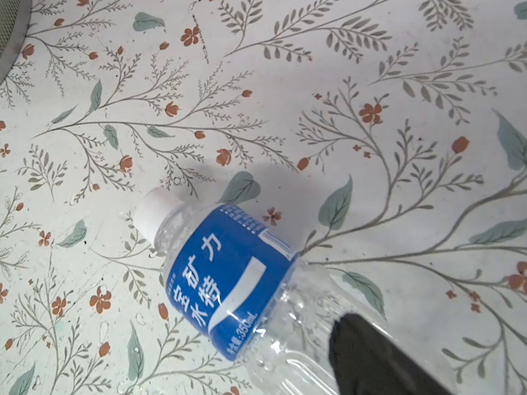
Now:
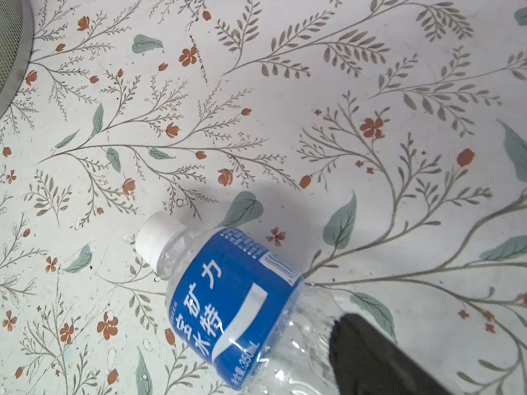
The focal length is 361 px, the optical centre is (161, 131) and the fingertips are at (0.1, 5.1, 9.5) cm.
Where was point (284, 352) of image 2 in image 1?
[279, 325]
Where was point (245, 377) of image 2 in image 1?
[241, 346]
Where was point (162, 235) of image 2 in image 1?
[160, 211]
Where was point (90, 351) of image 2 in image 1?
[82, 324]
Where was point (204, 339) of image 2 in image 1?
[202, 310]
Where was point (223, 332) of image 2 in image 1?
[220, 304]
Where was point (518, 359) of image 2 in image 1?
[500, 337]
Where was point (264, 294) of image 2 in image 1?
[263, 268]
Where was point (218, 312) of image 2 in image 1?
[217, 284]
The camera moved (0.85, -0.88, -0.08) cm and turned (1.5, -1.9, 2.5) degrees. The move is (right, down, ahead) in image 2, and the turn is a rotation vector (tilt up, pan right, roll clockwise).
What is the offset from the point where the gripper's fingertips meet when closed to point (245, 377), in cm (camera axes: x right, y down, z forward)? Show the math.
Same point in image 1: (241, 346)
Lens distortion: small
Without the rotation = (241, 346) rotated by (-1.5, 1.9, -2.5) degrees = (265, 357)
Shift in x = 265 − 245 = 20 px
Pixels from centre = 265 − 161 = 104 px
Depth = (focal length × move right − pixels from centre × move ahead) ÷ shift = (361 × 0.85 − 104 × (-0.08)) ÷ 20 = (306.85 − (-8.32)) ÷ 20 = 315.17 ÷ 20 = 15.8 cm
Right of the camera ≈ 3.7 cm
Down from the camera ≈ 10.1 cm
Offset = (right, down, depth) − fingertips = (3.7, 10.1, 15.8) − (0.1, 5.1, 9.5) = (3.6, 5.0, 6.3) cm
If I closed now, would that point be between the fingertips? no
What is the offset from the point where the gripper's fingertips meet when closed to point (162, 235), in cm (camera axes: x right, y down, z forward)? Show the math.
Same point in image 1: (160, 211)
Lens distortion: small, but non-square pixels can throw off triangulation
Depth ≈ 21.4 cm
Right of the camera ≈ 0.1 cm
Down from the camera ≈ 5.8 cm
Offset = (right, down, depth) − fingertips = (0.1, 5.8, 21.4) − (0.1, 5.1, 9.5) = (0.0, 0.7, 11.9) cm
If I closed now, would that point be between the fingertips? no
